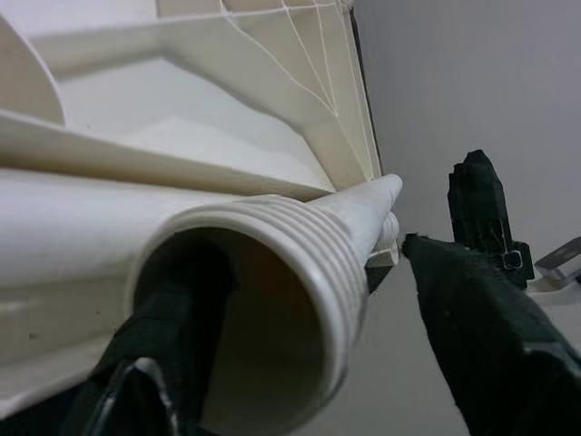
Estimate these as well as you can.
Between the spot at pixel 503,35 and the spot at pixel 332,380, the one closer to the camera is the spot at pixel 332,380.
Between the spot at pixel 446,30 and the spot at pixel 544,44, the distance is 6.5 inches.
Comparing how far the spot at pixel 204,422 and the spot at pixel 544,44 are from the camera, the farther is the spot at pixel 544,44.
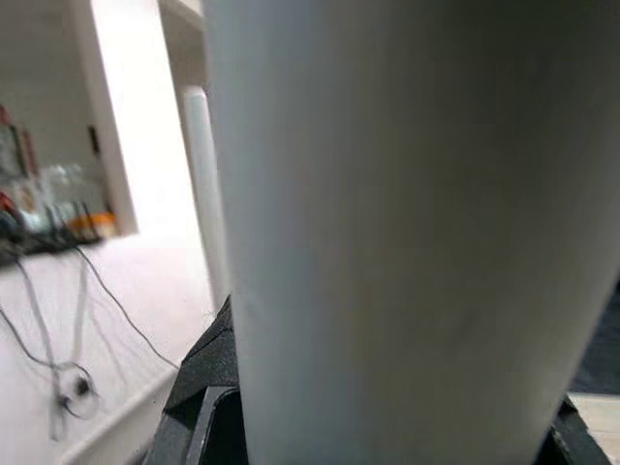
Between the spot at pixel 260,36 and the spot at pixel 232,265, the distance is 1.3 inches.
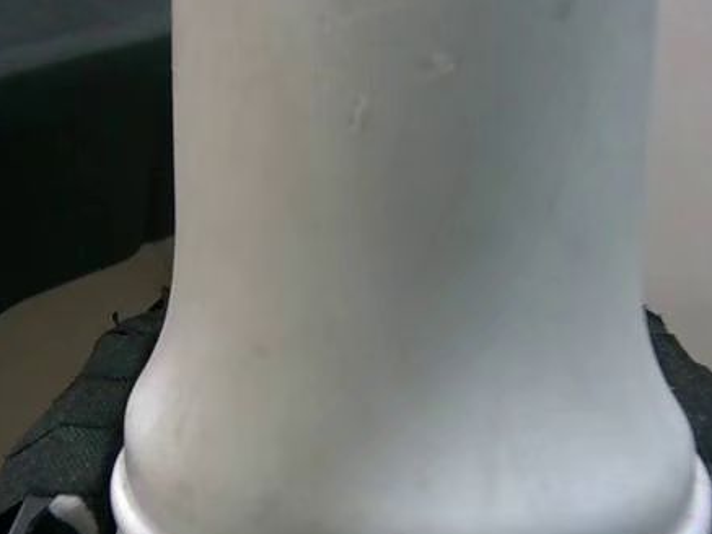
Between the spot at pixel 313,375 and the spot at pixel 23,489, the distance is 1.2 inches.
